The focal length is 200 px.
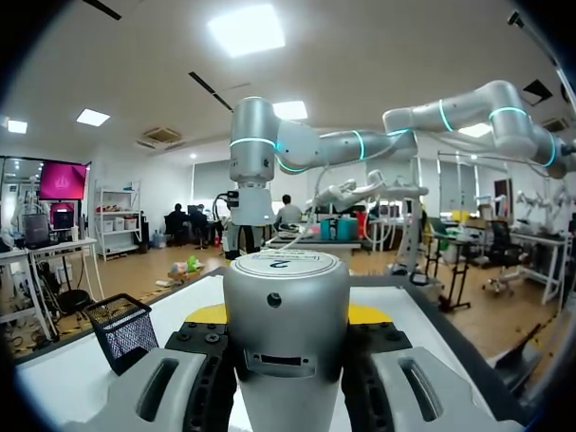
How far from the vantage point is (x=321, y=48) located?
1.51m

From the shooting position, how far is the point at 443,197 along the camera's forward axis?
3.81 m

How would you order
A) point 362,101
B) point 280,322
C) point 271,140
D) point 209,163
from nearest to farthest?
point 280,322, point 271,140, point 362,101, point 209,163

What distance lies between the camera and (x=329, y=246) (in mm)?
1383

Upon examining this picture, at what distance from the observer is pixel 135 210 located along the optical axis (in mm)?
3794

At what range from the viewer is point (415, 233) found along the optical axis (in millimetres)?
1802

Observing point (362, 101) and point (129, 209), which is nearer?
point (362, 101)

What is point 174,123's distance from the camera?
118.90 inches

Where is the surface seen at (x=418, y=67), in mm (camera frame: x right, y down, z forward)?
(1475, -1717, 1459)

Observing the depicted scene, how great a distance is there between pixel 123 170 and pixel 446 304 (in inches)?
243.03

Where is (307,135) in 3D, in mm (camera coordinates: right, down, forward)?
(44, -182, 427)

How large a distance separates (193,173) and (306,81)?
4416mm

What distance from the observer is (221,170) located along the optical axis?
5.23 metres

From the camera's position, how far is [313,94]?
250.0 cm

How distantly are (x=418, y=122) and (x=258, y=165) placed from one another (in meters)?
0.49

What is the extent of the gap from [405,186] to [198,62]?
2.52 metres

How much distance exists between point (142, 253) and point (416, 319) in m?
4.88

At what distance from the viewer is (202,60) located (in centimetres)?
155.2

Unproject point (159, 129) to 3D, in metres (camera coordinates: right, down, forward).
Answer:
(-2.524, -1.705, 3.102)

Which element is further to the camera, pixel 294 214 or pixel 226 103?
pixel 294 214

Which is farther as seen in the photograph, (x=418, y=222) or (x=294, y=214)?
(x=294, y=214)

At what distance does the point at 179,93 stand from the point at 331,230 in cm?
265.8

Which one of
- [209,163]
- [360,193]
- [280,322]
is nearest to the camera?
[280,322]
